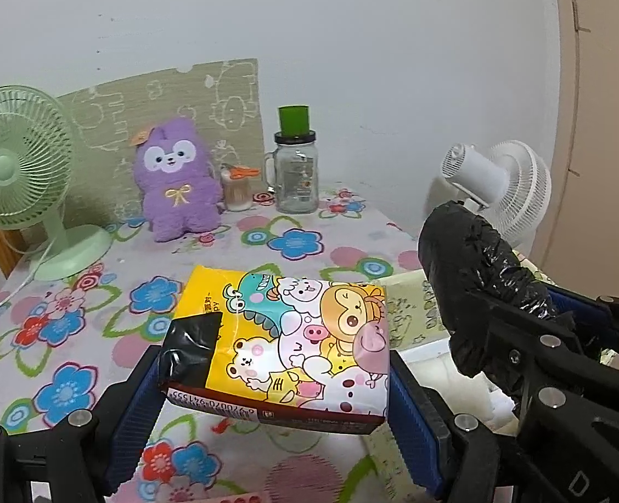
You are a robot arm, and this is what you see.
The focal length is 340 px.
[request] i need the depth for point (242,193)
(a) 201 mm (b) 615 mm (c) 351 mm (d) 1075 mm
[reply] (b)
[request] Between point (26,415) and point (179,495), how far is it?
(a) 324 mm (b) 72 mm (c) 119 mm (d) 197 mm
[reply] (d)
[request] How far does the camera sit from point (77,123)?
(a) 498 mm (b) 843 mm (c) 294 mm
[reply] (a)
[request] Which is at less depth: point (153,236) or point (152,312)?
(a) point (153,236) (b) point (152,312)
[reply] (b)
